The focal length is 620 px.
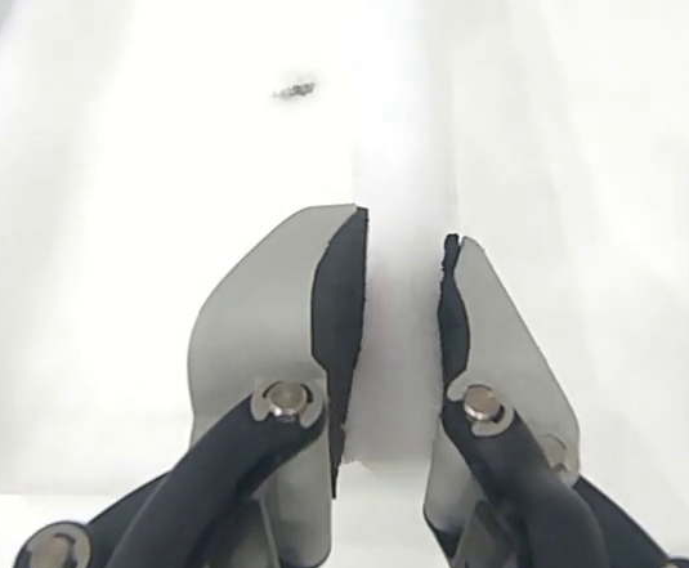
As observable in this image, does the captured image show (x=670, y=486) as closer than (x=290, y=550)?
No

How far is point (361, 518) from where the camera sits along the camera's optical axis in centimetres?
21.9

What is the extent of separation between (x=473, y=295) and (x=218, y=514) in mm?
58

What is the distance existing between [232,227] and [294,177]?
2.5 cm

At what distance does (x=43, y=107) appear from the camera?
21.6cm

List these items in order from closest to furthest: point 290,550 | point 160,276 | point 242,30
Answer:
point 290,550 < point 160,276 < point 242,30

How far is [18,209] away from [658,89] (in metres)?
0.232

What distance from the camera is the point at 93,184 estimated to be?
0.217m

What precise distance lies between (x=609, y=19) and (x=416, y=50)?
0.386 ft

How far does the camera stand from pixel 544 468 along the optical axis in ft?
0.260

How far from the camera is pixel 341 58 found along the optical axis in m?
0.199

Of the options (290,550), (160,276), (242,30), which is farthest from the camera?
(242,30)

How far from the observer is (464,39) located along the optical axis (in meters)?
0.246

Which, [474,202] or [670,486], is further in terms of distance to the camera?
[474,202]

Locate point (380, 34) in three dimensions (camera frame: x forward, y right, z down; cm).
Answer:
(16.4, 1.0, -6.8)

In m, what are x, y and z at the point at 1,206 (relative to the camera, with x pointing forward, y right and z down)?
(0.201, -0.113, -0.025)

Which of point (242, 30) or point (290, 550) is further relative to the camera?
point (242, 30)

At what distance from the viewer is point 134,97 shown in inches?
8.86

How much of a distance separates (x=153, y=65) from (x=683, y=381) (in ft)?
0.715

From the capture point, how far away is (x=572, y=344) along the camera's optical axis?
213 mm

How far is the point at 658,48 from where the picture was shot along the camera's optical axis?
225 mm

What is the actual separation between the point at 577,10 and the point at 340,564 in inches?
8.93

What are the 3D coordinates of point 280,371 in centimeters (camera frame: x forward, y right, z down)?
(9.0, -0.9, 1.3)
